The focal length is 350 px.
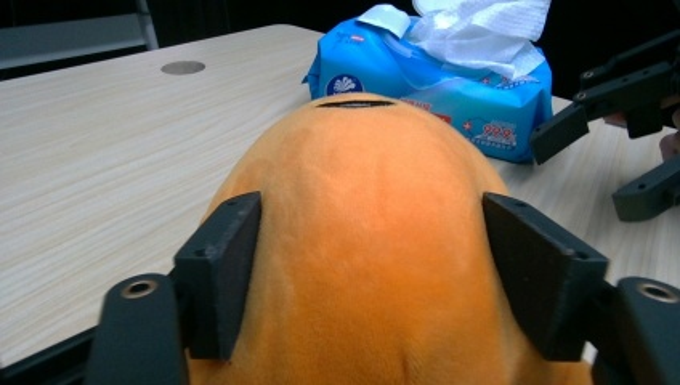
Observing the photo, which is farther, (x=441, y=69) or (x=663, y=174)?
(x=441, y=69)

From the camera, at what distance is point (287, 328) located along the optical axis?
0.246 ft

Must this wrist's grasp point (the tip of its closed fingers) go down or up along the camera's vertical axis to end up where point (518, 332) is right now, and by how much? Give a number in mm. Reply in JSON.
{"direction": "down", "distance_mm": 25}

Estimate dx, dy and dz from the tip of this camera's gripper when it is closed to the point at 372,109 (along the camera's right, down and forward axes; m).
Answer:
(0.001, -0.035, 0.001)

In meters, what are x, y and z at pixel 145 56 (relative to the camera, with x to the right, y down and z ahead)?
(-0.247, -0.172, 0.438)

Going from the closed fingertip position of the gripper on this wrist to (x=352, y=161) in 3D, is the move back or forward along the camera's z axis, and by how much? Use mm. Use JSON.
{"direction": "back", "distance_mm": 23}

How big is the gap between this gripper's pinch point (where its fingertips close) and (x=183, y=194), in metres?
0.164

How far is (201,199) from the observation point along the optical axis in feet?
0.748

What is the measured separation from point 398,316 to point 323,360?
0.059ft

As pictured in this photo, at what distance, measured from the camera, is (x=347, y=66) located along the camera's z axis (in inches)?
11.44

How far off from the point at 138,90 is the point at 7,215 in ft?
0.626

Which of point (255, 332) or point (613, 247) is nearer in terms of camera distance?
point (255, 332)

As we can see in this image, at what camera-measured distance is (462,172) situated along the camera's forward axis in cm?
9.8

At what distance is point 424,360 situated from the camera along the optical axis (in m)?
0.071

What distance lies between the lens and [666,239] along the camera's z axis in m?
0.223

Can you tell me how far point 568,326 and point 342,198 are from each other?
0.178ft

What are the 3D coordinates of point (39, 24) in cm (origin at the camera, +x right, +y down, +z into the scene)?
(-131.2, -73.3, 151.1)

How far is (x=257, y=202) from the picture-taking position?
0.090 metres

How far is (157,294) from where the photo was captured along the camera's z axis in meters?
0.061

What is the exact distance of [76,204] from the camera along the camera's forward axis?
0.717 feet

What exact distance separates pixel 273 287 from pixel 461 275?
0.141 ft

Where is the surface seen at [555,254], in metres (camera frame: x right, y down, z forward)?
(0.044, 0.012, 0.070)

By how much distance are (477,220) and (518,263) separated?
0.015m

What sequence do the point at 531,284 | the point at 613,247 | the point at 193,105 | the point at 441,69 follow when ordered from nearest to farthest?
the point at 531,284 < the point at 613,247 < the point at 441,69 < the point at 193,105

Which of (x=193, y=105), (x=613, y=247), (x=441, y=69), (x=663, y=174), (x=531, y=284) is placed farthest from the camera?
(x=193, y=105)

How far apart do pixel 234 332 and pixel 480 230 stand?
0.064 meters

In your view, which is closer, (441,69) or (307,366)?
(307,366)
